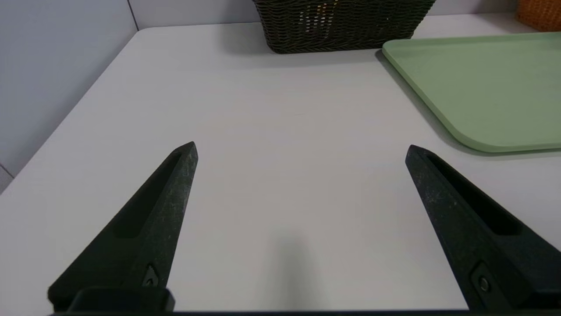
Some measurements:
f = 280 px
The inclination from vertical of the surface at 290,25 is 20°.
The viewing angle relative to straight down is 48°.
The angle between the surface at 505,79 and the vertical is 90°.
